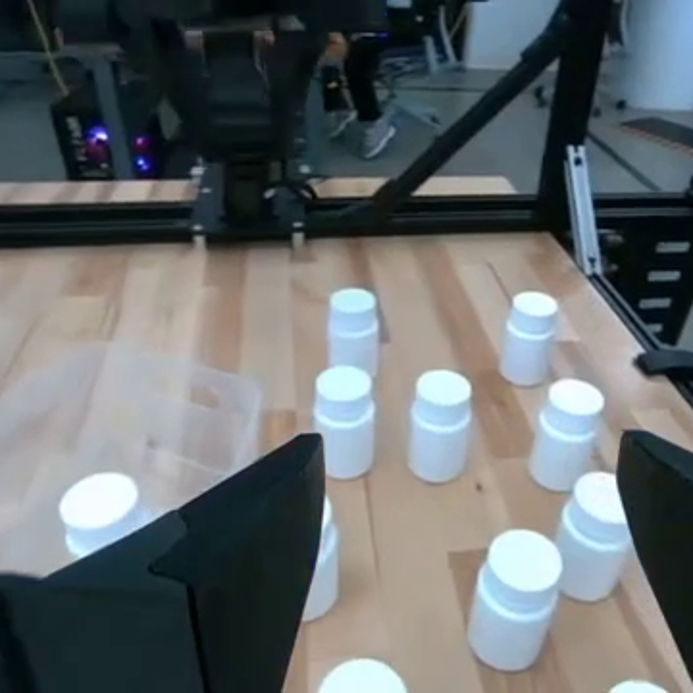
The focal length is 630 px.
| the cap seen at [441, 391] grasp width (centimeters) | 3.4 |
| farther from camera (the bottle seen at [518, 576] vs the cap seen at [441, 391]) | cap |
| Distance (the bottle seen at [518, 576], the cap seen at [441, 391]) (centimeters) | 13.9 |
